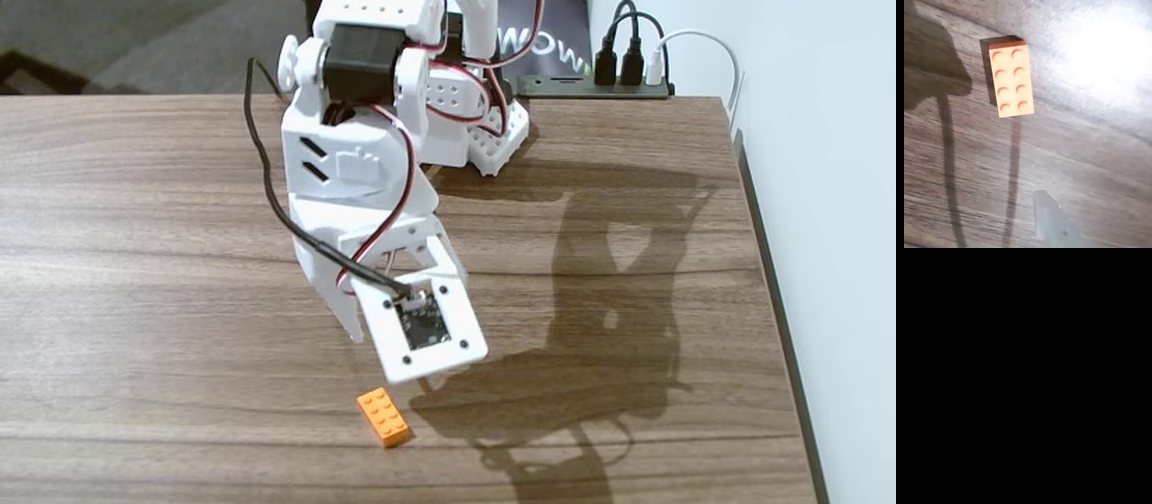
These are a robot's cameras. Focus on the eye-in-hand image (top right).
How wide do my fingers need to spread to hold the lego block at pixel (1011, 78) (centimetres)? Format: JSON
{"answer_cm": 1.7}

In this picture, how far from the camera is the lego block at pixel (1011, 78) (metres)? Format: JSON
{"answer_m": 0.124}

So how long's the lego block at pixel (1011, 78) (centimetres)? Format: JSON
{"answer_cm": 3.5}

